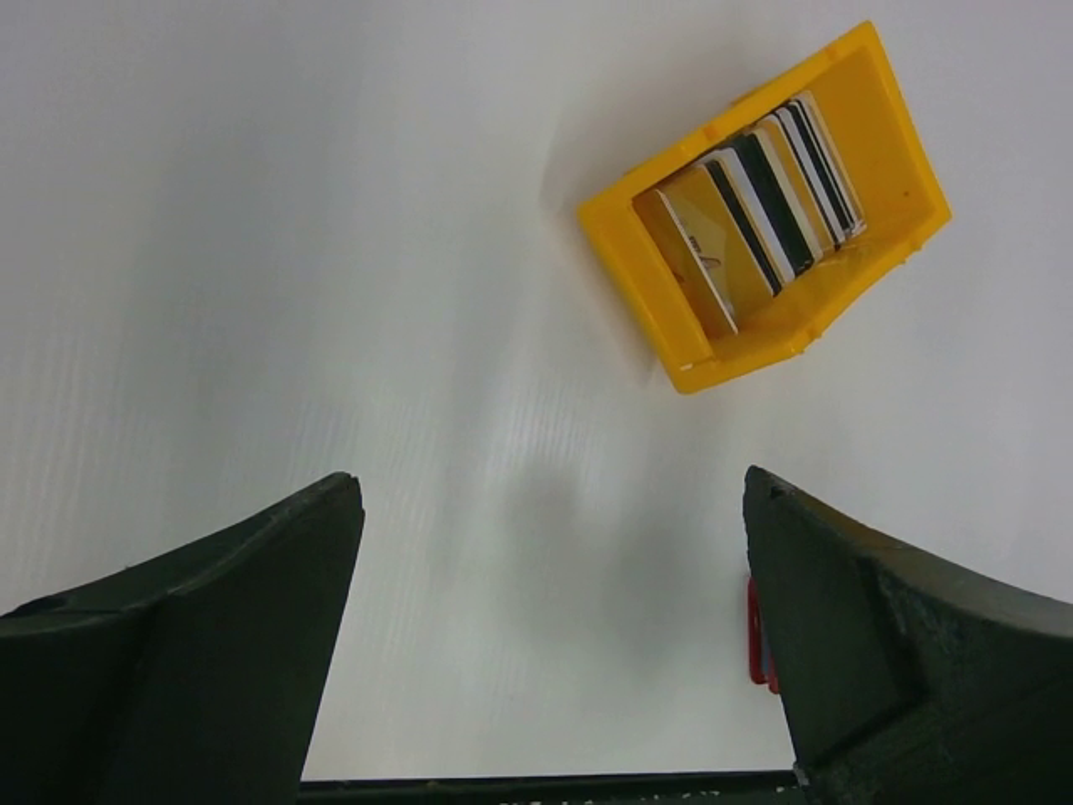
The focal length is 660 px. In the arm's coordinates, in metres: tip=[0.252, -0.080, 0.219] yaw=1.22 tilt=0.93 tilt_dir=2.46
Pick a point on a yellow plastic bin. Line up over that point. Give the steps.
Yellow plastic bin: at (850, 83)
Spot straight below the gripper: (396, 437)
Error right in the picture ≈ 0.236 m
Error up in the picture ≈ 0.192 m
Picture right, in the arm's axes = (cos(yaw), sin(yaw)) = (cos(1.22), sin(1.22)) = (0.344, 0.939)
Picture up, in the arm's axes = (-sin(yaw), cos(yaw)) = (-0.939, 0.344)
Move = error right × picture right + error up × picture up = 0.236 × (0.344, 0.939) + 0.192 × (-0.939, 0.344) = (-0.099, 0.288) m
New position = tip + move = (0.252, -0.080) + (-0.099, 0.288) = (0.153, 0.208) m
Length of the move = √((-0.099)² + 0.288²) = 0.305 m
Lined up before moving (within 0.02 m)? 0.305 ≥ 0.02, so no
